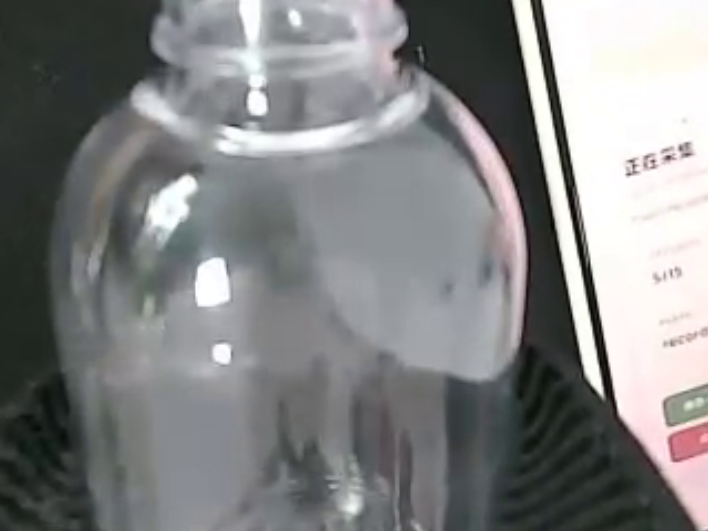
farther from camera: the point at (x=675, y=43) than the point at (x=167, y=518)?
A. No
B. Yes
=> B
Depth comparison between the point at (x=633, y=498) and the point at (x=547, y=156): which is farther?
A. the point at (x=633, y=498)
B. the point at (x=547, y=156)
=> B
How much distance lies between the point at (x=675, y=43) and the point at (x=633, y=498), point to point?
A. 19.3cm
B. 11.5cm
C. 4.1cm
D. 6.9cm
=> B
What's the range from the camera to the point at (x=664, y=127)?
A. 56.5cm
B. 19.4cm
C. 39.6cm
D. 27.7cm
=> B
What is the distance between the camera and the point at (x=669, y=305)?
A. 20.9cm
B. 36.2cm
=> A
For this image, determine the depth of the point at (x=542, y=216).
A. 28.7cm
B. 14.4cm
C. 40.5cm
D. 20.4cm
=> D
